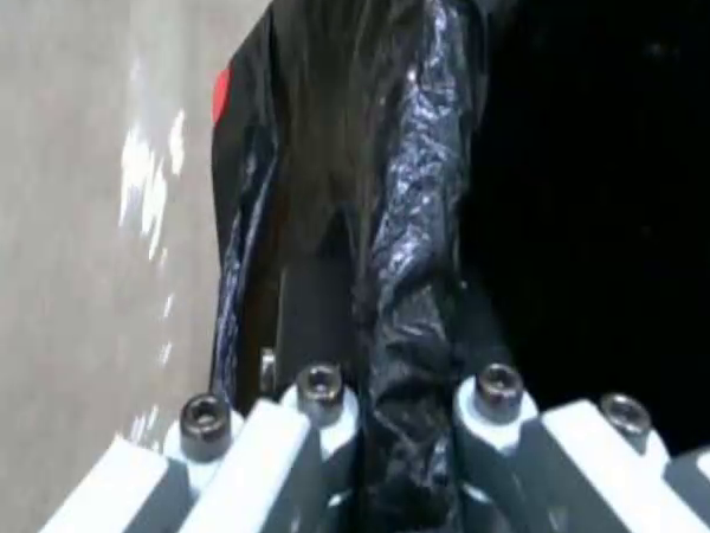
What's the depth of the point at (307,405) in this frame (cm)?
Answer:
10 centimeters
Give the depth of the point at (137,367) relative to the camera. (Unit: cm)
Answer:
37 centimeters
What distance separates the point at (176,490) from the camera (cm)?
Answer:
8 centimeters
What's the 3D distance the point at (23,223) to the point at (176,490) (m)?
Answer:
0.36 meters
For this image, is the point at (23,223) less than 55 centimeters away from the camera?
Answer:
Yes
